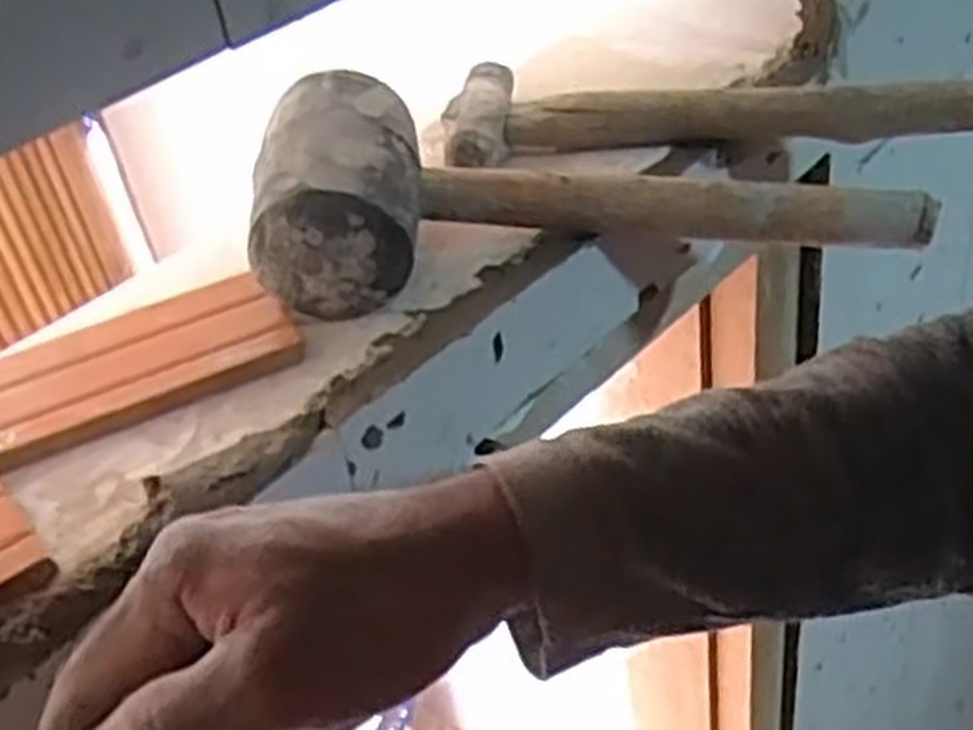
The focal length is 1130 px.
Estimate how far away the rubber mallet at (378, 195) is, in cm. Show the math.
Endpoints: (277, 108), (930, 243)
Real span ≈ 29.2 cm
Span in the image = √((930 − 277)² + (243 − 108)²) = 667 px
Distance = focal length × real span / span in the image = 1130 × 29.2 / 667 = 49.5 cm
